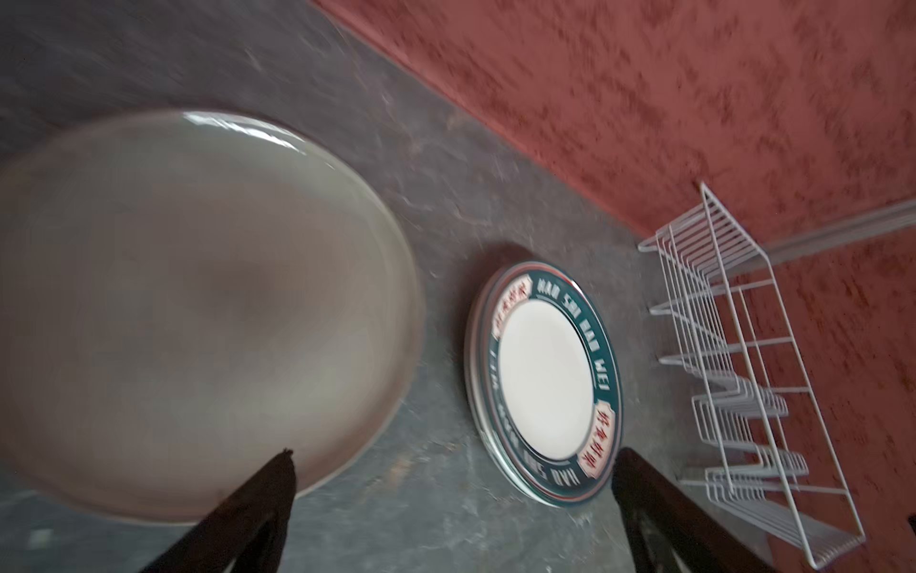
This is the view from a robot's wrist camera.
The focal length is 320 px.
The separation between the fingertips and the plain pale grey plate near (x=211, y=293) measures 172 mm.
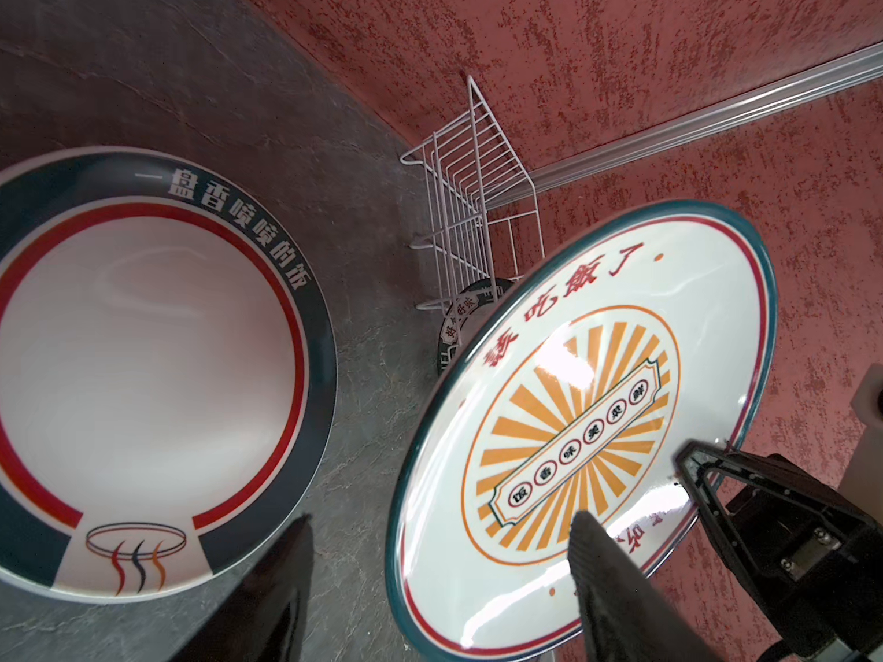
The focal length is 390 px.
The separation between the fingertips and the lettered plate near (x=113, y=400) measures 179 mm.
